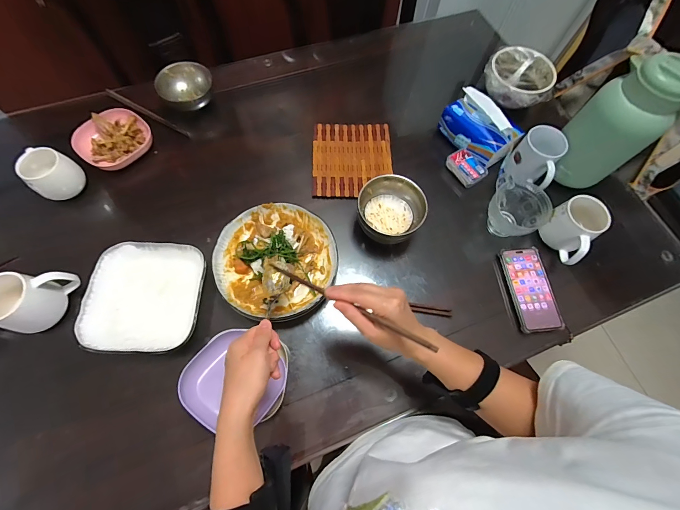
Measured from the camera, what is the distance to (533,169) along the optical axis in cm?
66.6

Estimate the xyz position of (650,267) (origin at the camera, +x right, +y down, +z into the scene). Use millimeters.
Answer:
(711, 29, 710)

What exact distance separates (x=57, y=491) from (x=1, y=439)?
0.130m

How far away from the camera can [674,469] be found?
0.183 meters

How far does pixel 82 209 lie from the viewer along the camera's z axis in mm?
695

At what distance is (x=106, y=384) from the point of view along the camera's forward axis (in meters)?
0.546

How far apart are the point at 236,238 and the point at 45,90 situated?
4.651 feet

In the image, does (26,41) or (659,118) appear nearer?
(659,118)

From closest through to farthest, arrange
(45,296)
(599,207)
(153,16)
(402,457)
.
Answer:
(402,457) < (45,296) < (599,207) < (153,16)

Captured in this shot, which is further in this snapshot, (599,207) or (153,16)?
(153,16)

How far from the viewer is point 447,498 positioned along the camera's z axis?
233 mm

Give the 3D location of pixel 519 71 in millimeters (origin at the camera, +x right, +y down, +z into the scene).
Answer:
(458, -467, 788)

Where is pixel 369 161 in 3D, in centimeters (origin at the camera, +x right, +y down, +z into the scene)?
(6.7, -21.7, 71.7)

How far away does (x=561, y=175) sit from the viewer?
0.692m

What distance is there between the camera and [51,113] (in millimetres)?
897

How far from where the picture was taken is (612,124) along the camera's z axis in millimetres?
595

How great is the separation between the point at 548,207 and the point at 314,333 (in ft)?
1.691

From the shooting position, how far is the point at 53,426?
513mm

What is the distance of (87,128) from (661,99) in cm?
111.7

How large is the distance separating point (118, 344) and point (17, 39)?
4.737 feet

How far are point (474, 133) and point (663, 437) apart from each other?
0.625 meters

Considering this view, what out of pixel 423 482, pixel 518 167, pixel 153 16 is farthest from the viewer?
pixel 153 16

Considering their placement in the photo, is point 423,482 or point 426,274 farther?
point 426,274
